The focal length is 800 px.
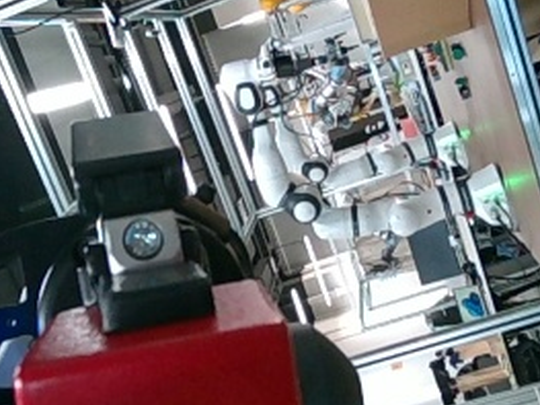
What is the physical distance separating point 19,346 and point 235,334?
0.445 feet

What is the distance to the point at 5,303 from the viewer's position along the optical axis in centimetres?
30.9

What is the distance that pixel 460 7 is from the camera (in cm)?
208.6

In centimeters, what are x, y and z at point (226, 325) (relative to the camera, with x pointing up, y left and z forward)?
(-2.4, 0.8, 15.7)

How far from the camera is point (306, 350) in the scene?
0.286 metres

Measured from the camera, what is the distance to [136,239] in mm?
188

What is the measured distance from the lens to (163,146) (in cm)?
21.1

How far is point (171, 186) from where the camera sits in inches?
8.35

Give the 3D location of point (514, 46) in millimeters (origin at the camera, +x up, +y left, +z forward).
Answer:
(361, -566, 1827)

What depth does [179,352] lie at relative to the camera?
152mm

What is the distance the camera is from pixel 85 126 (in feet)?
0.762

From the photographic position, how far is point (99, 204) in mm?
209

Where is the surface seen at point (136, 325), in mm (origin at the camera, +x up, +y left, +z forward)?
(-26, 28, 167)
